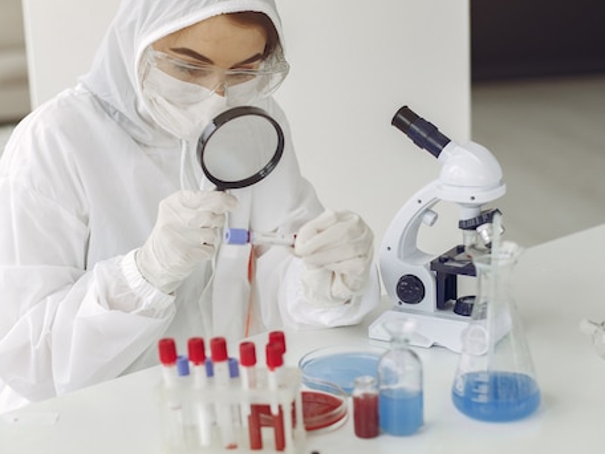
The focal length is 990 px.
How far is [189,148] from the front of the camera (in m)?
1.74

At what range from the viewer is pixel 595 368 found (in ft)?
4.62

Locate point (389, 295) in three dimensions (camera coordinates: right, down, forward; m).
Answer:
(0.14, 0.11, 1.63)

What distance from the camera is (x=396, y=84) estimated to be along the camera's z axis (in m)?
3.14

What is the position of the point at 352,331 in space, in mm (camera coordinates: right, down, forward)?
(80, 167, 1596)

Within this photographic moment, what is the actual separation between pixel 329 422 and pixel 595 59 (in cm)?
727

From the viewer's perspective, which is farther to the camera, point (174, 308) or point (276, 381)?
point (174, 308)

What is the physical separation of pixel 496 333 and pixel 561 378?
7.5 inches

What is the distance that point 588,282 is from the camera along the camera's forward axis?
1.74 m

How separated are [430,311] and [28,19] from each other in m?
1.69

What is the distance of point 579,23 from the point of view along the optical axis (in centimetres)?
789

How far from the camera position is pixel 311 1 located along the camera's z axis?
300 centimetres

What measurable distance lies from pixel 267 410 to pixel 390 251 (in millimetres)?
483

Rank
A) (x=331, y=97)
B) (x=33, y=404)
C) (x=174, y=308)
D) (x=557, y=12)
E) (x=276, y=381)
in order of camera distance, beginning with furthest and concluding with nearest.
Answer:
1. (x=557, y=12)
2. (x=331, y=97)
3. (x=174, y=308)
4. (x=33, y=404)
5. (x=276, y=381)

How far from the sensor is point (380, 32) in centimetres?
308

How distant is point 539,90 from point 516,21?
734mm

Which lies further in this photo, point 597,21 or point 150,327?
point 597,21

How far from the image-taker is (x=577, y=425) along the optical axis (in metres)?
1.24

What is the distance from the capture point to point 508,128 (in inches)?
250

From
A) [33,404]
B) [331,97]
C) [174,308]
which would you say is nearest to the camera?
[33,404]

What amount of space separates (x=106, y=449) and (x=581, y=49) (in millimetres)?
7358

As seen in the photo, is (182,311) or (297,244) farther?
(182,311)

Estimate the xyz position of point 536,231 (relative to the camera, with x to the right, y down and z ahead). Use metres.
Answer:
(1.01, 0.02, 4.32)
